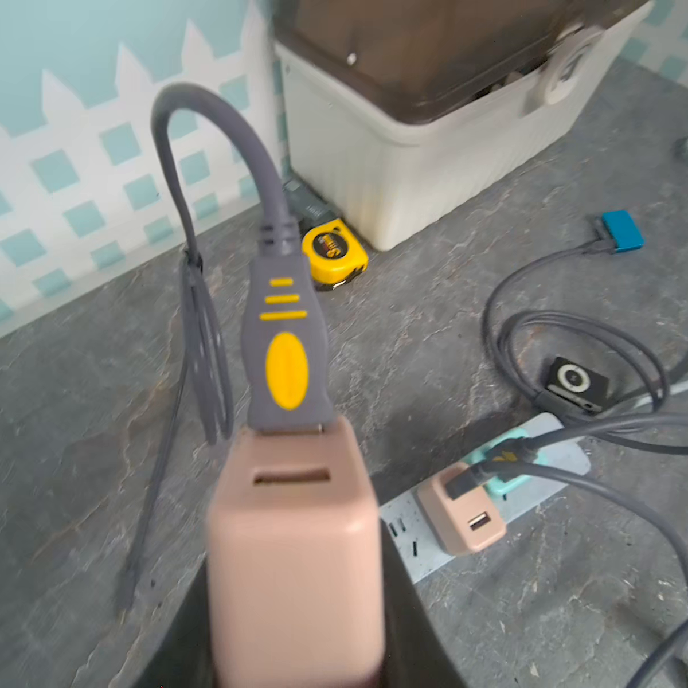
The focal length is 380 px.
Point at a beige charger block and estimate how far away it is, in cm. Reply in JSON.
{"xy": [304, 614], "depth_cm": 5.3}
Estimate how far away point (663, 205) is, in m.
0.370
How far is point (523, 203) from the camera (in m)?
0.371
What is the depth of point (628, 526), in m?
0.265
